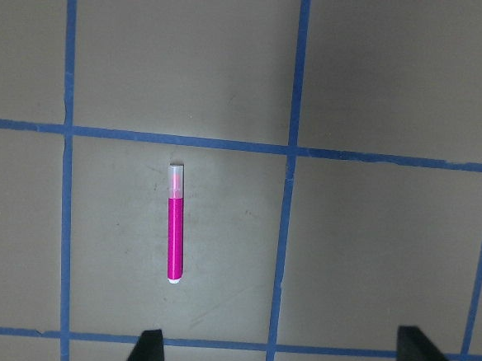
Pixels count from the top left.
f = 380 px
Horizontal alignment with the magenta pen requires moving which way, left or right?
Left
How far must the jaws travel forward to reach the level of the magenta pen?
24.7 cm
